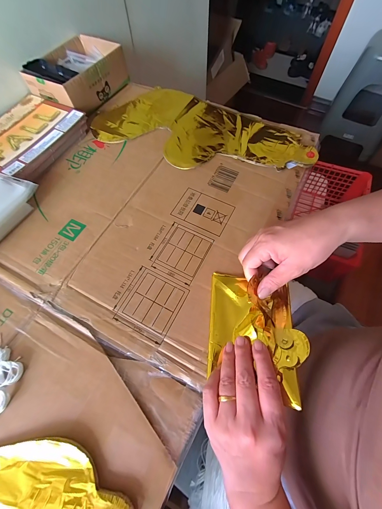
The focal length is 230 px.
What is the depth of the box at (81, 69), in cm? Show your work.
Opposite edges: (32, 94), (121, 45)
Physical size ≈ 22.2 cm
Apparent size = √((121 - 32)² + (94 - 45)²) = 102 px
Depth = focal length · physical size / apparent size = 230 · 22.2 / 102 = 50.1 cm
